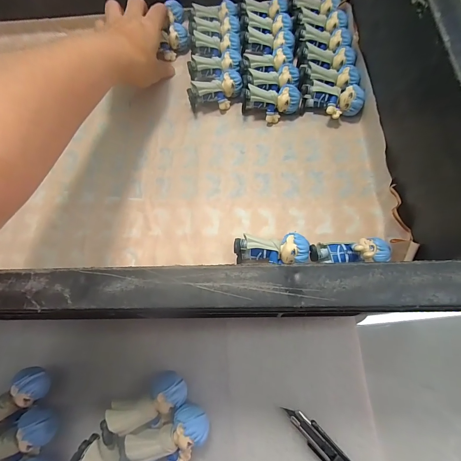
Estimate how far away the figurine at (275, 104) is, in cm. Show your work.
Edge pixels: (242, 104), (300, 104)
Real size ≈ 6.3 cm
Size in pixels = 300 - 242 = 58 px
Focal length ≈ 280 px
Depth = focal length * real size / size in pixels = 280 * 6.3 / 58 = 30.4 cm
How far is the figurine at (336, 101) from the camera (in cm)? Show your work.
Edge pixels: (302, 94), (364, 101)
Real size ≈ 6.7 cm
Size in pixels = sqrt((364 - 302)^2 + (101 - 94)^2) = 62 px
Depth = focal length * real size / size in pixels = 280 * 6.7 / 62 = 30.3 cm
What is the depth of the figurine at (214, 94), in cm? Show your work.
Edge pixels: (188, 99), (242, 84)
Real size ≈ 6.3 cm
Size in pixels = sqrt((242 - 188)^2 + (99 - 84)^2) = 56 px
Depth = focal length * real size / size in pixels = 280 * 6.3 / 56 = 31.5 cm
